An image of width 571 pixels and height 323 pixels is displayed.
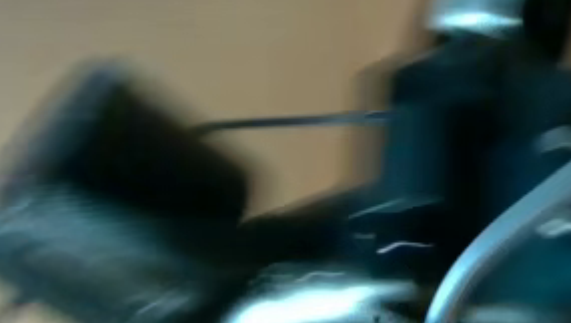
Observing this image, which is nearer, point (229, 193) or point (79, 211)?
point (79, 211)

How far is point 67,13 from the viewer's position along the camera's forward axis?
3.025 ft

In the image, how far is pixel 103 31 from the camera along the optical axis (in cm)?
92.7

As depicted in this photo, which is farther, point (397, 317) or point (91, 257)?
point (91, 257)

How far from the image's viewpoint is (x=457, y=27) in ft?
0.551

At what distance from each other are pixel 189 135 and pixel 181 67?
2.497 feet

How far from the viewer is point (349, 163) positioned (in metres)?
0.956

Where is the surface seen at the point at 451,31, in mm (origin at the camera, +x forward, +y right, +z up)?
(168, 44, 35)

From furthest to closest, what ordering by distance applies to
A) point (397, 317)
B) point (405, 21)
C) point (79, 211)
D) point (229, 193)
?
point (405, 21), point (229, 193), point (79, 211), point (397, 317)

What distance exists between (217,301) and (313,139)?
30.43 inches

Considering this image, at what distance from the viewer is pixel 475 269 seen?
0.131 m

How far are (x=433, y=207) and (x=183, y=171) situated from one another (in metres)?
0.074

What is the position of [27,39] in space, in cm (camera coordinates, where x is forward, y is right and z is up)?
(92.1, -33.0, 16.1)

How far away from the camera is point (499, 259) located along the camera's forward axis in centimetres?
13.1

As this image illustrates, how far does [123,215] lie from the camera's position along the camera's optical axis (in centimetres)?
17.5

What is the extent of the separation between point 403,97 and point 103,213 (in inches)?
3.16

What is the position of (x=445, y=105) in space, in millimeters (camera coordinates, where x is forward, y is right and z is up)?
(149, 38, 13)

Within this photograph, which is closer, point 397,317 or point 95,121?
point 397,317

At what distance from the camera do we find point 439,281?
144mm

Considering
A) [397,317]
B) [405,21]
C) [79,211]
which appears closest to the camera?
[397,317]

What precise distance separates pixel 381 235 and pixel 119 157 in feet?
0.241

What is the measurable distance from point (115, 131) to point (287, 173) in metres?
0.778

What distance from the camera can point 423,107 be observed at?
15.0 centimetres
